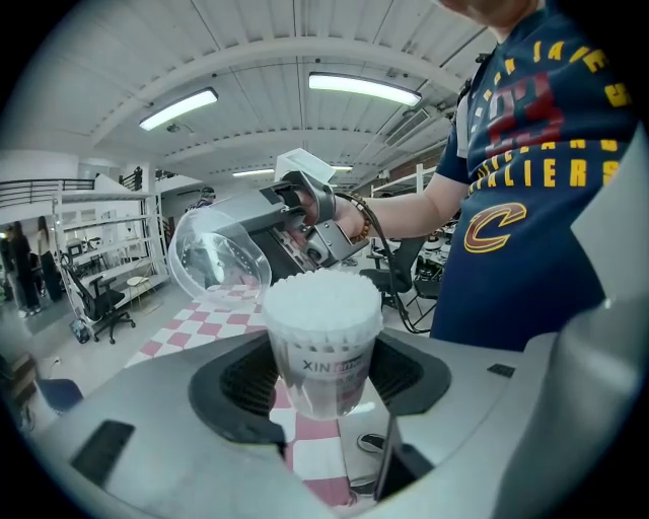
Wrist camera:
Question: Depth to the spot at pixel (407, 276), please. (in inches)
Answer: It's about 61 in away.

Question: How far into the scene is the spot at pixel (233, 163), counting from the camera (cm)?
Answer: I'd estimate 385 cm.

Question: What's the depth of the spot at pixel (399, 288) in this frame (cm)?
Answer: Around 158 cm.

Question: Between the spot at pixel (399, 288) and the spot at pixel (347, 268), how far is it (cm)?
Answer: Approximately 214 cm.

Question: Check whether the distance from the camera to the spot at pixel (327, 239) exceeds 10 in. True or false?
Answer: False.

